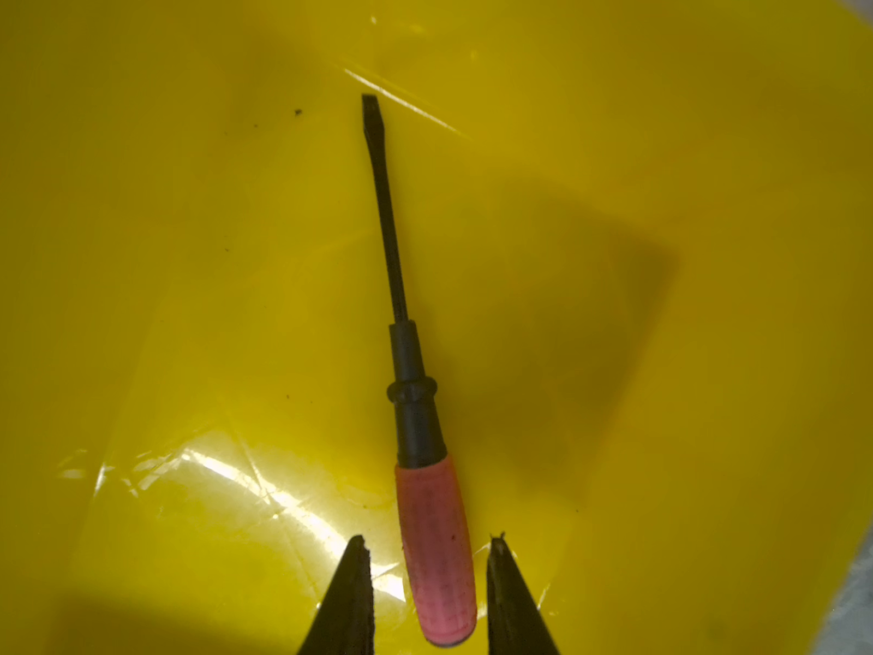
How distant is the screwdriver seen at 435,535 from the gripper fingertips? Answer in a sentence. Answer: The screwdriver seen at 435,535 lies roughly 2 cm from the fingertips.
